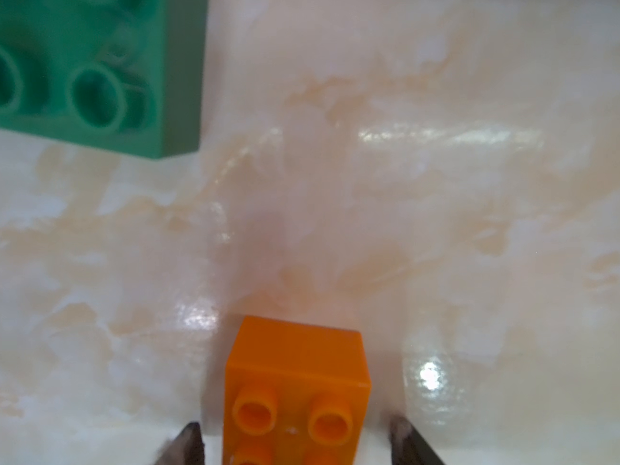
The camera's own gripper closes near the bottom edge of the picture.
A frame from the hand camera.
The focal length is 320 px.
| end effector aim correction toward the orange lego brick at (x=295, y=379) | right 0.0 cm; up 3.8 cm |
